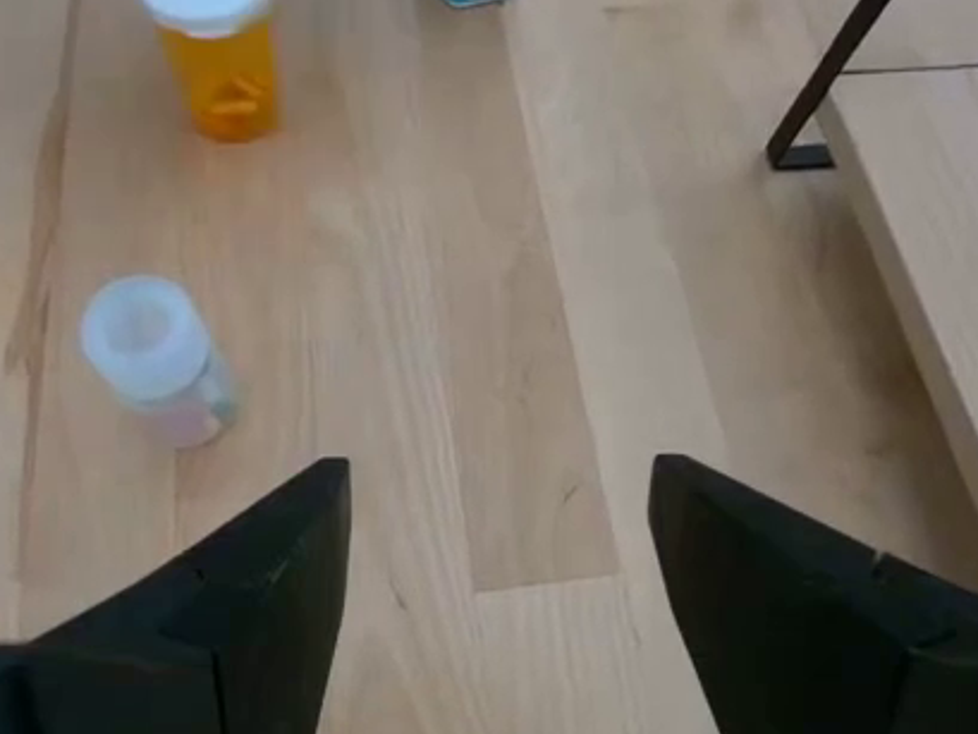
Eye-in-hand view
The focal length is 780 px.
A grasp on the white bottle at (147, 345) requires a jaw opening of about 1 inch.
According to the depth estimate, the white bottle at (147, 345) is 8 inches from the camera.
